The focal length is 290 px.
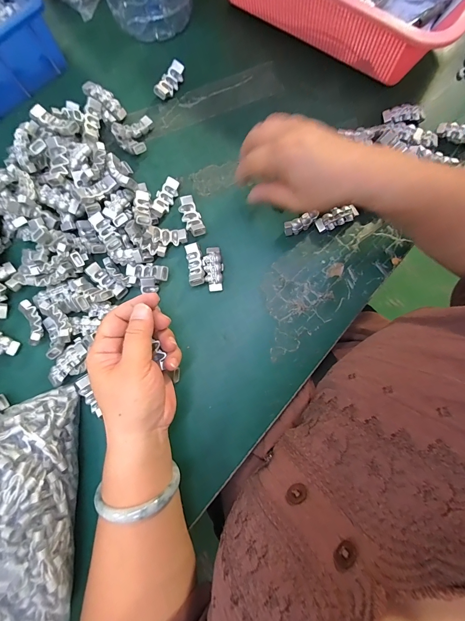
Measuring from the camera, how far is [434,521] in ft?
0.48

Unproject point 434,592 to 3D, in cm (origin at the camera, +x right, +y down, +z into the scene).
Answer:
(9.0, 12.5, 13.0)

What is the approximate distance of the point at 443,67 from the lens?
362mm

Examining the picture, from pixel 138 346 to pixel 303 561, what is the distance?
0.557ft

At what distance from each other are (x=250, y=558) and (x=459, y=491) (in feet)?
0.41

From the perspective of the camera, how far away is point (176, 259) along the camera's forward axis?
328 mm

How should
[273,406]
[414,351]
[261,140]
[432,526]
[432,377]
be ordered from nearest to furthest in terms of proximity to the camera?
[432,526], [432,377], [414,351], [261,140], [273,406]

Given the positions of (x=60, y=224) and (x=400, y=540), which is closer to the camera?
(x=400, y=540)

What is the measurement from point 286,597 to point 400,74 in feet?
1.58

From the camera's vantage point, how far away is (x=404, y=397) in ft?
0.62

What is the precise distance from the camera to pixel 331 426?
0.21 metres

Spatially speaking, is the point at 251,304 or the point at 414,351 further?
the point at 251,304

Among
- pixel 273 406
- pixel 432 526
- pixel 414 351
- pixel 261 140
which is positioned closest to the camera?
pixel 432 526

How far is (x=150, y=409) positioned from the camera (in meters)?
0.23

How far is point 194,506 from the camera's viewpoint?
28.3cm

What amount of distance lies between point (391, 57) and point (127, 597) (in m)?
0.55

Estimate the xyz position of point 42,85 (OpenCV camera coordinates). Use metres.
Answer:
(-0.236, -0.280, 0.366)

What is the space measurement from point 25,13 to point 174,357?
1.280 feet

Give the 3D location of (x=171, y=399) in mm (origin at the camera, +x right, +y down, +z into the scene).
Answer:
(-54, 78, 259)

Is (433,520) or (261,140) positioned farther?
(261,140)

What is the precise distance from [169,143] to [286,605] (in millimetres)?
416

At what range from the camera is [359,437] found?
0.631ft

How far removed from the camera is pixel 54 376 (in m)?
0.29
